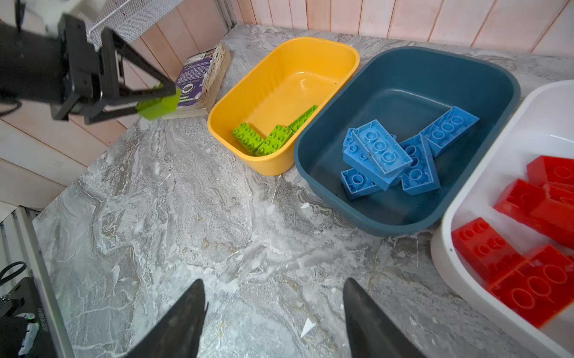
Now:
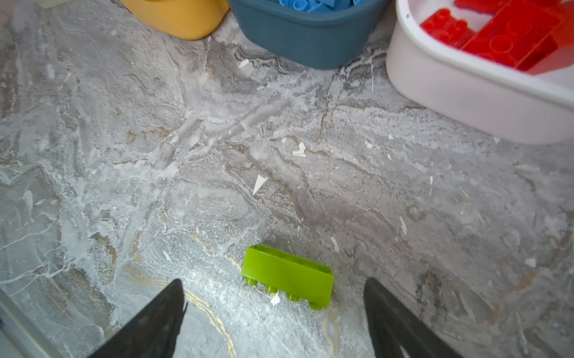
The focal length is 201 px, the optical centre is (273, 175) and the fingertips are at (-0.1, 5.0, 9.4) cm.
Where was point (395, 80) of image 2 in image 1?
[439, 269]
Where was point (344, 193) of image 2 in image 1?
out of view
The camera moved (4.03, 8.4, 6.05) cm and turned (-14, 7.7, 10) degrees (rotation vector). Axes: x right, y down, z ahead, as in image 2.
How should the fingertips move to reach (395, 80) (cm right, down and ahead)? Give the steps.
Match in image 1: (439, 269)
Lens distortion: small, but non-square pixels can throw off triangulation
Depth by eye ≈ 17.1 cm
Right of the camera ≈ 10.5 cm
Down from the camera ≈ -7.6 cm
From the fingertips = (right, down, depth) - fingertips = (10.5, -7.6, 17.1) - (-0.1, 5.0, 9.4) = (10.6, -12.6, 7.7) cm
Between the fingers? no
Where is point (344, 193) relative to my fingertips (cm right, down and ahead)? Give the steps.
Match in image 1: out of view, so can't triangulate
Depth by eye ≈ 17.3 cm
Right of the camera = (x - centre x) × depth / focal length = (344 - 273) × 17.3 / 201 = 6.1 cm
Down from the camera = (y - centre y) × depth / focal length = (193 - 175) × 17.3 / 201 = 1.5 cm
From the fingertips = (right, down, depth) - fingertips = (6.1, 1.5, 17.3) - (-0.1, 5.0, 9.4) = (6.2, -3.5, 7.9) cm
Between the fingers? no
